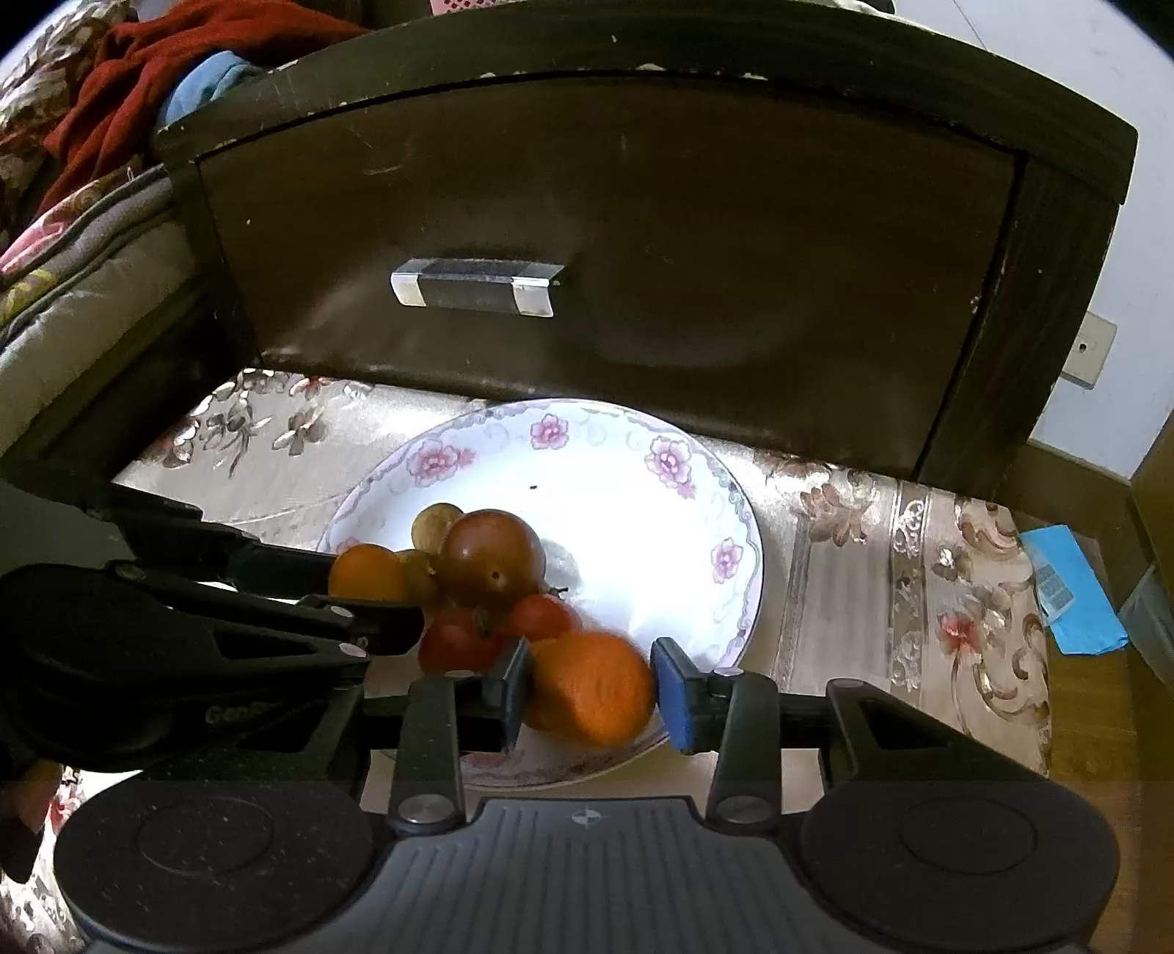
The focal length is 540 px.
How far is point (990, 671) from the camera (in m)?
0.178
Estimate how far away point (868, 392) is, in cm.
21.5
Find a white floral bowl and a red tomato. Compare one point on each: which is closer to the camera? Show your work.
White floral bowl: at (646, 528), depth ≈ 23.5 cm
Red tomato: at (536, 617), depth ≈ 18.5 cm
Compare the depths: 18.5 < 23.5
Closer to the camera: red tomato
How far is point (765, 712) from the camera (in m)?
0.079
